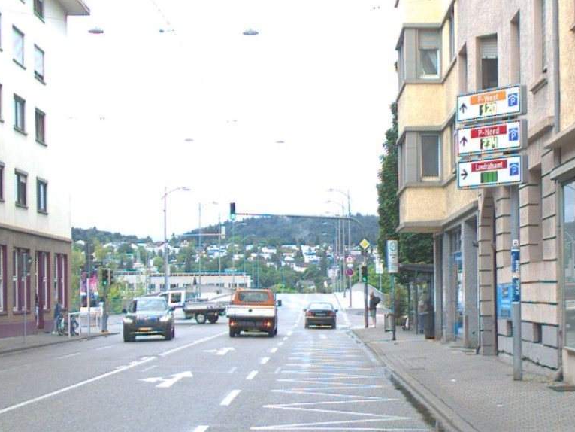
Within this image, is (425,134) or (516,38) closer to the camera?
(516,38)

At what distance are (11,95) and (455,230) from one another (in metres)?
22.3

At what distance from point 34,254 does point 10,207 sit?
14.8ft

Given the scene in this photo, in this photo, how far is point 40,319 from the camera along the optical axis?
5712cm

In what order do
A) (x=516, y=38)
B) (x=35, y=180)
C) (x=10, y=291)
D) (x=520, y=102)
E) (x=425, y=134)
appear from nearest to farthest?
1. (x=520, y=102)
2. (x=516, y=38)
3. (x=425, y=134)
4. (x=10, y=291)
5. (x=35, y=180)

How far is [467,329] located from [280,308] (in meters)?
19.4

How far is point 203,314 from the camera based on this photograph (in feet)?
241

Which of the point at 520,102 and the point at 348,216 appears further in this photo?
the point at 348,216

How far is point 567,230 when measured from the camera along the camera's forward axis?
19679mm

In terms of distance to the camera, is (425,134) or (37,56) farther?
(37,56)

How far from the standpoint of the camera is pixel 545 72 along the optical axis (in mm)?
22619

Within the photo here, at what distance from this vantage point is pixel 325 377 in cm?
2478

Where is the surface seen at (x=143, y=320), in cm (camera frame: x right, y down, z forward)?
(-564, 392, 4789)

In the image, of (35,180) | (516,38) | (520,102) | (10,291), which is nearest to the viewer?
(520,102)

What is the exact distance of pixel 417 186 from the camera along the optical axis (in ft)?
128

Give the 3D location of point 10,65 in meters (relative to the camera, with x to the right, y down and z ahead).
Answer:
(-11.56, -5.94, 51.87)

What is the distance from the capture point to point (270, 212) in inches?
2519

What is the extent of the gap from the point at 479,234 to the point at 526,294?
1003 cm

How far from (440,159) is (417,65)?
2.95 meters

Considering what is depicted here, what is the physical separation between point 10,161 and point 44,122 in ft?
25.1

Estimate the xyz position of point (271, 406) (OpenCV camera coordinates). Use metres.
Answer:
(-0.24, 2.71, 18.00)

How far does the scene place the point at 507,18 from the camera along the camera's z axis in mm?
26398

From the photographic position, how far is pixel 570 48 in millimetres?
19550
